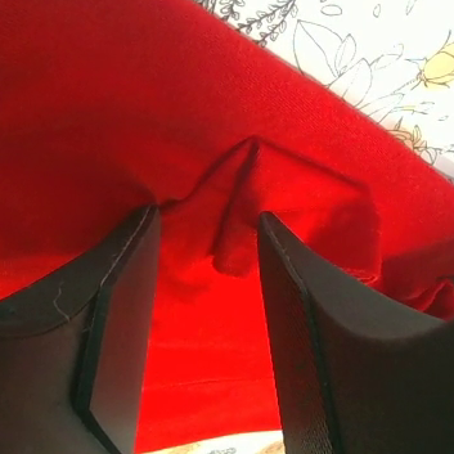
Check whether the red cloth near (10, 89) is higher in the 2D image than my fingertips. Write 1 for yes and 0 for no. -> 1
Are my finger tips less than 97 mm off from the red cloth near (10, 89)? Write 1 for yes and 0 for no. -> 1
